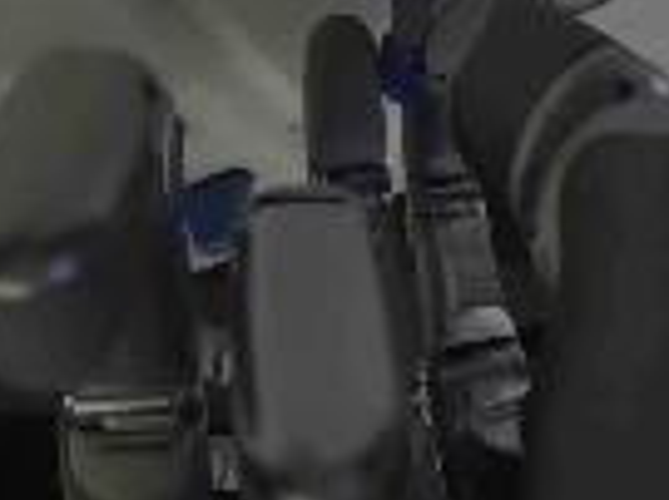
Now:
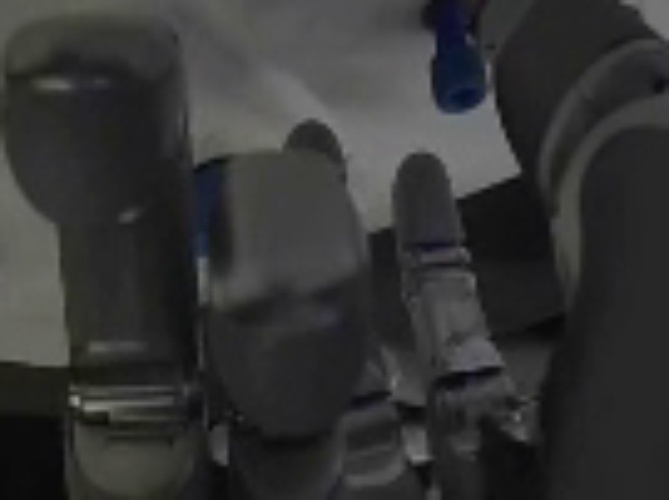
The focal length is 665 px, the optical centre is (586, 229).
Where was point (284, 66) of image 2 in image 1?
[221, 2]
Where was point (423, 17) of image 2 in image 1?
out of view
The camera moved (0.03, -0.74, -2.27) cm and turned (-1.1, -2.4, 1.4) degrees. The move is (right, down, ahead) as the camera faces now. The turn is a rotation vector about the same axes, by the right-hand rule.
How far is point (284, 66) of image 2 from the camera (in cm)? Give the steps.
Same point in image 1: (221, 2)
Lens distortion: too large to triangulate
Depth: about 15.1 cm
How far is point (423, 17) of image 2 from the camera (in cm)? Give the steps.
Same point in image 1: out of view, so can't triangulate
Depth: about 15.1 cm
